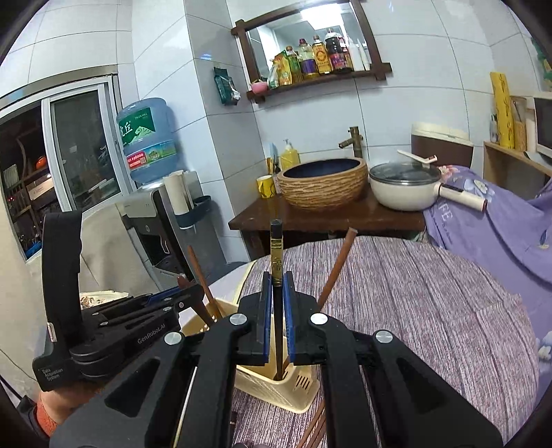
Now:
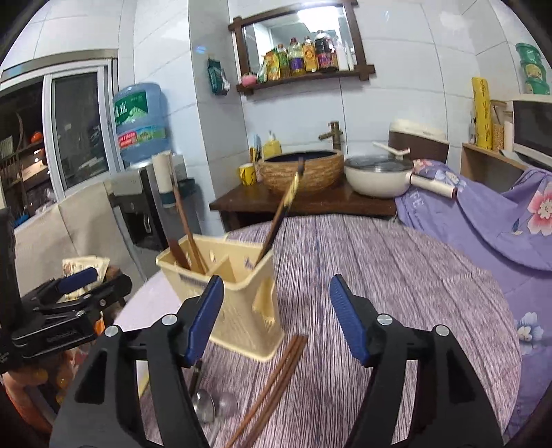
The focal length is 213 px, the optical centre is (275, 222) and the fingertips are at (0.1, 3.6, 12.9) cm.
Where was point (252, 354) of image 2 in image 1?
[288, 407]
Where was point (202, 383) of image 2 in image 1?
[239, 435]
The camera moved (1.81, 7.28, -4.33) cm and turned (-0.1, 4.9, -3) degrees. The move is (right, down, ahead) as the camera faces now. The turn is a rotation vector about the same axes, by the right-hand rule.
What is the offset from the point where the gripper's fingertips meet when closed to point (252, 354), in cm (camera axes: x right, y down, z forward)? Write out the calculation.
In image 1: (288, 407)
Lens distortion: too large to triangulate
Estimated depth ≈ 25.6 cm
Right of the camera ≈ -3.2 cm
Down from the camera ≈ 18.5 cm
From the fingertips = (right, down, depth) - fingertips = (-3.2, 18.5, 25.6) - (0.1, 3.6, 12.9) = (-3.3, 14.9, 12.7) cm
Between the fingers? no
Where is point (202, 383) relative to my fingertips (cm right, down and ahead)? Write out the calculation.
In image 1: (239, 435)
Lens distortion: too large to triangulate
Estimated depth ≈ 21.8 cm
Right of the camera ≈ -10.1 cm
Down from the camera ≈ 22.2 cm
From the fingertips = (right, down, depth) - fingertips = (-10.1, 22.2, 21.8) - (0.1, 3.6, 12.9) = (-10.2, 18.6, 8.9) cm
Between the fingers? no
